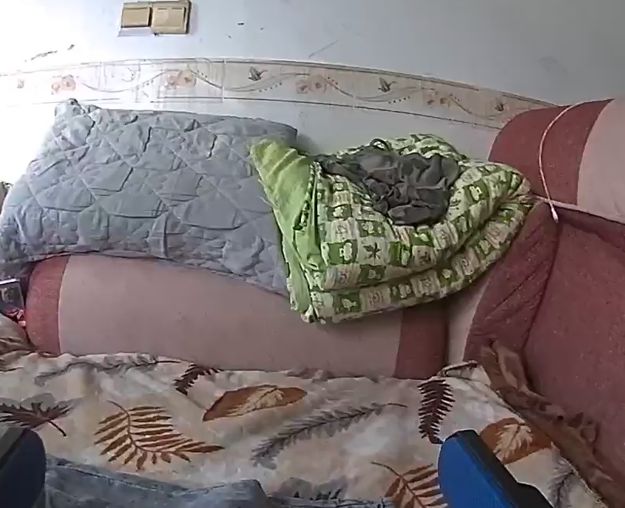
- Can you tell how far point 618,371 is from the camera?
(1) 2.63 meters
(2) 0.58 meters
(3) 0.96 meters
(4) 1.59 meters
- (2)
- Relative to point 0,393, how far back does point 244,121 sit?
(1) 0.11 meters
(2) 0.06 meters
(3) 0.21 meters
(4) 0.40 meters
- (4)
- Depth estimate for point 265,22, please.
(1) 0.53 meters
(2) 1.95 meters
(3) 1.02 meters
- (3)
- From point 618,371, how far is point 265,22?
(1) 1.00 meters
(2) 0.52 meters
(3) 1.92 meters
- (1)
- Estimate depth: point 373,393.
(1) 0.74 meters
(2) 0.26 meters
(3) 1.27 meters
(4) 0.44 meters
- (1)
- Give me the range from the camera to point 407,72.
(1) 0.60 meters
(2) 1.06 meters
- (2)
